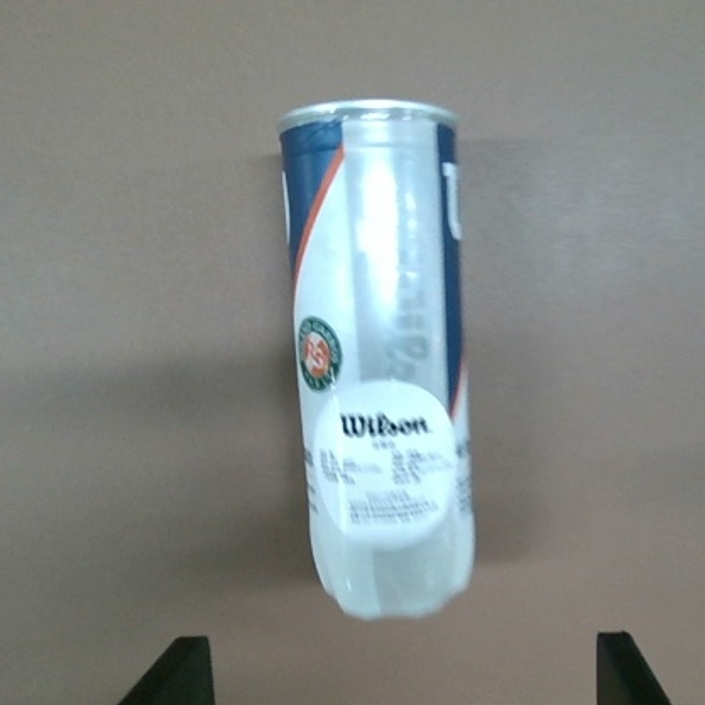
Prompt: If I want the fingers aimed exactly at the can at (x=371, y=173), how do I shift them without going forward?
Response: 1.7 cm to the left, then 13.7 cm up

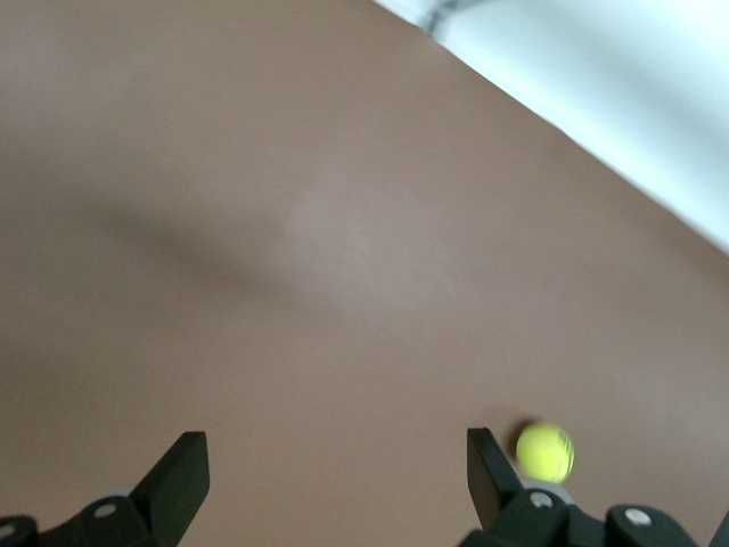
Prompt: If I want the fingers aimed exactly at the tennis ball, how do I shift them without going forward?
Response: 22.6 cm to the right, then 19.0 cm down

